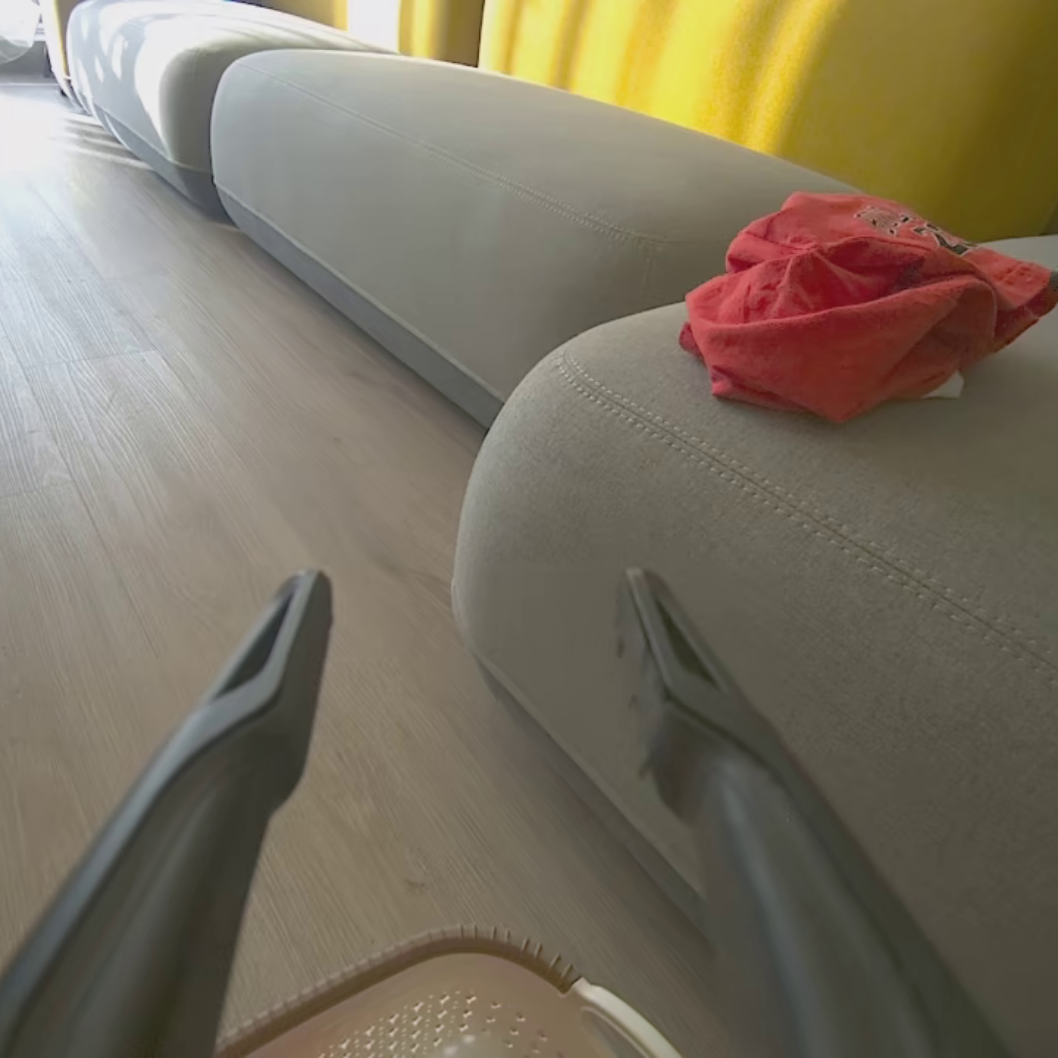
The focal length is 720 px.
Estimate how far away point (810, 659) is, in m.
0.323
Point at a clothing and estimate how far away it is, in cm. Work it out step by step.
Position in the image: (860, 303)
Endpoints: (711, 279), (1009, 342)
Size in the image = √((1009 - 711)² + (342 - 279)²) = 305 px
Actual size ≈ 15.0 cm
Distance from the camera = focal length · actual size / size in the image = 720 · 15.0 / 305 = 35.4 cm
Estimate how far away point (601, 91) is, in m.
1.326
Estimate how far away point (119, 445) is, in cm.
87.5
